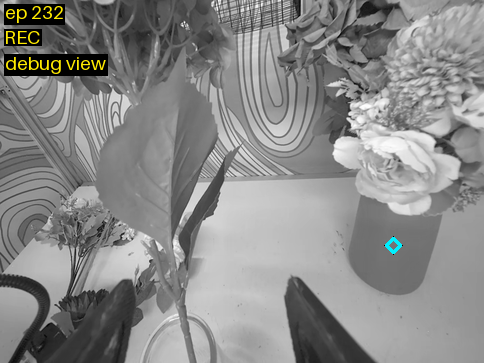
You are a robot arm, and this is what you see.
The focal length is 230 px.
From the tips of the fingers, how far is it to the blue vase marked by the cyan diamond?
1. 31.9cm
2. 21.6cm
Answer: 1. 31.9cm
